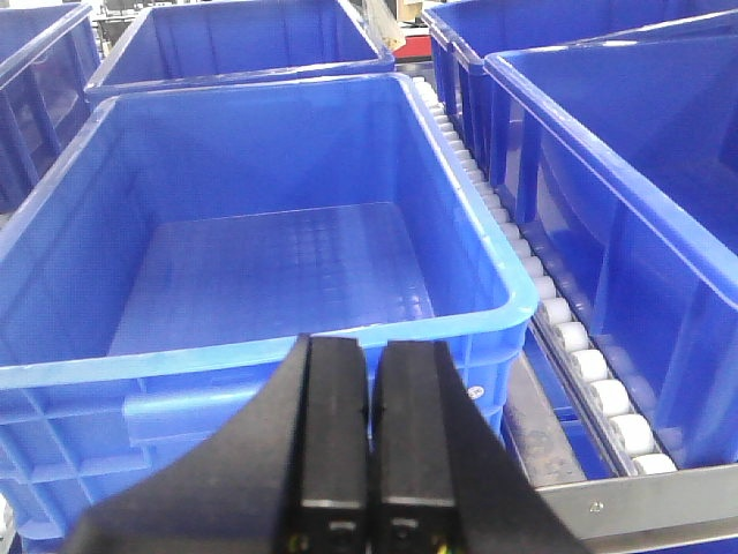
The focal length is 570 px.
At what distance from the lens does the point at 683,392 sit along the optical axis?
369 mm

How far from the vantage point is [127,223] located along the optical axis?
582 mm

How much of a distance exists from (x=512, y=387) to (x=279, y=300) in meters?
0.234

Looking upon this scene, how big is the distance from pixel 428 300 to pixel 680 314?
223 millimetres

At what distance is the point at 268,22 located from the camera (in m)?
1.040

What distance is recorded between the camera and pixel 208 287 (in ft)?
1.884

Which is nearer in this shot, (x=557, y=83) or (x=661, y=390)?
(x=661, y=390)

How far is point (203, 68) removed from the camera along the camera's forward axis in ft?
3.512

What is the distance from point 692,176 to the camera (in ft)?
2.434

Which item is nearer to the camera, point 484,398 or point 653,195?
point 484,398

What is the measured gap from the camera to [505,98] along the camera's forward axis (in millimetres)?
614

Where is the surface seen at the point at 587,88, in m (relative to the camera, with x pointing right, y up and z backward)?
(0.286, 0.200, -0.704)

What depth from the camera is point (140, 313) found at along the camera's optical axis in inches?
21.51

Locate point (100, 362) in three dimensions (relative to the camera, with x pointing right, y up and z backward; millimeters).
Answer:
(-118, -52, -267)

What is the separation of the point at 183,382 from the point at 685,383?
30.8cm

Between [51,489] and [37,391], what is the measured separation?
83 millimetres

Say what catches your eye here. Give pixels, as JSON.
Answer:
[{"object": "roller conveyor strip", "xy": [541, 311]}]

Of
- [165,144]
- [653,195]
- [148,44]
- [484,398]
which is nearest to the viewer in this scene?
[484,398]
